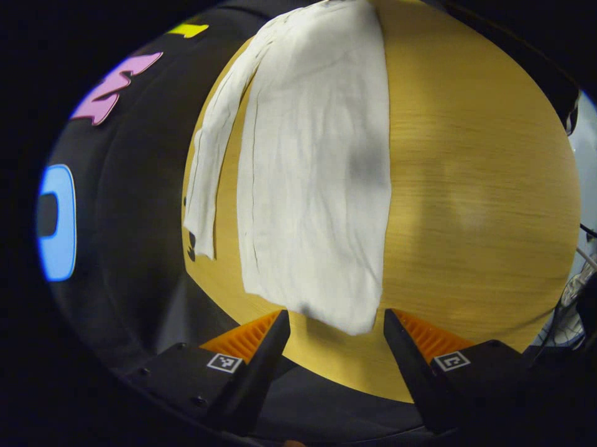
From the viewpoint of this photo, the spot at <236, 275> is 31.6 cm away.
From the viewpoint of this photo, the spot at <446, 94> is 8.2 cm away.
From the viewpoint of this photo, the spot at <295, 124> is 19.6 cm away.
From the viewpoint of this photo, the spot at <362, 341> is 14.9 cm away.
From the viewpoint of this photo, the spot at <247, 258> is 27.3 cm away.
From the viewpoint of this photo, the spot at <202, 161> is 40.8 cm away.
